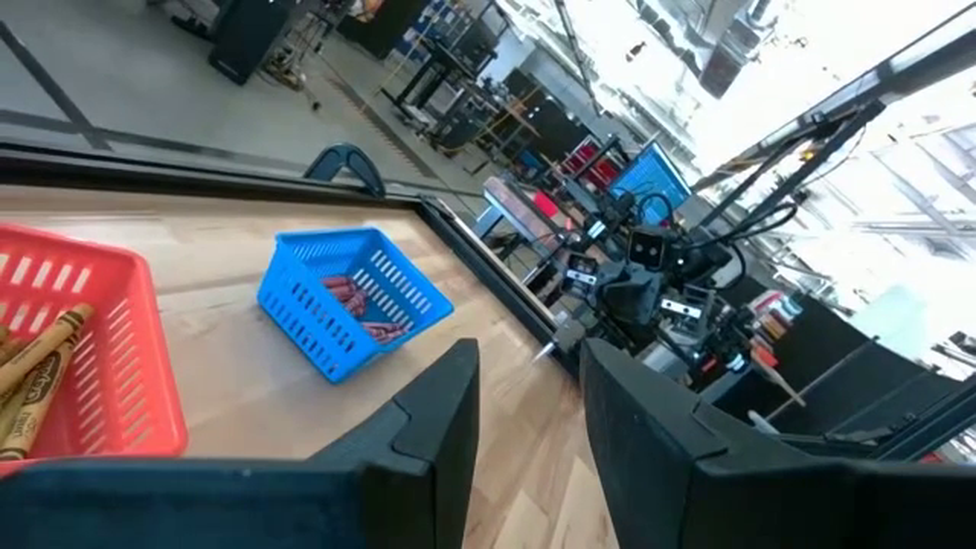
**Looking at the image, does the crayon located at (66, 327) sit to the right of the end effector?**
no

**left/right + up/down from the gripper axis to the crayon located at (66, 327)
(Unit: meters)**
left: 0.202, down: 0.040

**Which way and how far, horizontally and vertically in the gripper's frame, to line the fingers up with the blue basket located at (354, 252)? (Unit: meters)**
left: 0.142, down: 0.082

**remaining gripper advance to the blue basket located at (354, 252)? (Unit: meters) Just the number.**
0.356

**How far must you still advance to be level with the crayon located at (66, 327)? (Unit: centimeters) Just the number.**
10.2

